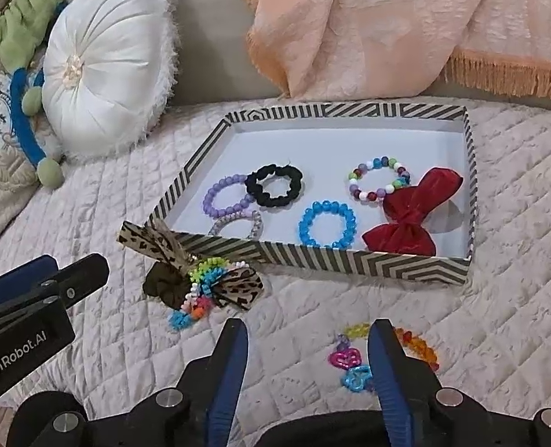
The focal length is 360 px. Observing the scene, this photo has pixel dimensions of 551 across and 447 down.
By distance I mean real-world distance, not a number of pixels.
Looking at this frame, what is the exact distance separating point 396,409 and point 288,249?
0.224m

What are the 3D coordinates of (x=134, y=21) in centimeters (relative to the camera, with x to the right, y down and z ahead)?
(-25.1, -35.2, 51.8)

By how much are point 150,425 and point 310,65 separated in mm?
529

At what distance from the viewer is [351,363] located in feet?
0.788

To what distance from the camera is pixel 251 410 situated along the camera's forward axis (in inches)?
9.38

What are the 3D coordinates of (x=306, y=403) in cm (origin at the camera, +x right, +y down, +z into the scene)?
(2.0, 12.8, 23.1)

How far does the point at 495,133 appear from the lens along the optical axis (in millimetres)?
369

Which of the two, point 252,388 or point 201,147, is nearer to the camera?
point 252,388

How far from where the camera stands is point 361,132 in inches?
17.09

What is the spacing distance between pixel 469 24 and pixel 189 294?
0.453 m

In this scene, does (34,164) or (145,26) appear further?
(34,164)

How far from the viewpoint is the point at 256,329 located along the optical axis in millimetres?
289

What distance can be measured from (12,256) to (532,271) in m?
0.761

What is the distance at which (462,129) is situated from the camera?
37.8 cm

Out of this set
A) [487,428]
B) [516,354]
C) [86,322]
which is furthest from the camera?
[86,322]

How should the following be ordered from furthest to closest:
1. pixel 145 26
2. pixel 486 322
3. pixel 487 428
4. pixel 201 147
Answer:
pixel 145 26
pixel 201 147
pixel 486 322
pixel 487 428

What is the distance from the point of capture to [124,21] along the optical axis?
51.6cm

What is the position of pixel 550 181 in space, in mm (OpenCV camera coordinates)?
(288, -48, 294)

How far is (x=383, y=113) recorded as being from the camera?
412 millimetres

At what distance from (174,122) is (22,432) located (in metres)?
0.569

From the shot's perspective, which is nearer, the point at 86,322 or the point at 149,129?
the point at 86,322

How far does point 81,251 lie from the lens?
0.449 meters

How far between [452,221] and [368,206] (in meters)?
0.085
